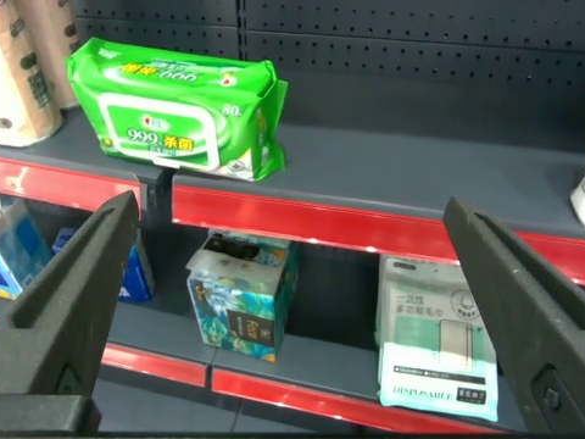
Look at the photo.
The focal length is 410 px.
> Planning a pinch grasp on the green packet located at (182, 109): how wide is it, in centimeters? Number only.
10.6
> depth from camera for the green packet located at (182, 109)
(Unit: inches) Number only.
13.7
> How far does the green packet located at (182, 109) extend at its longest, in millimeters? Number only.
190
